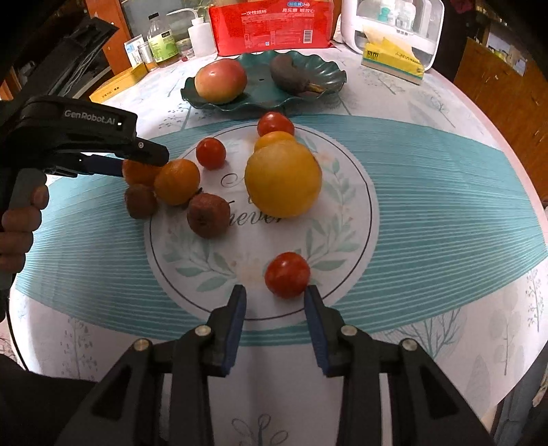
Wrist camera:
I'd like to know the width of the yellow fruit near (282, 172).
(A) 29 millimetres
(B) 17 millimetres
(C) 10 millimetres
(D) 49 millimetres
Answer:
D
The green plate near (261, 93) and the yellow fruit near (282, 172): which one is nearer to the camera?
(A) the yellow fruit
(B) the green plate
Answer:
A
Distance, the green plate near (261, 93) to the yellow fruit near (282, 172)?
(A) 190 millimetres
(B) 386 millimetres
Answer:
A
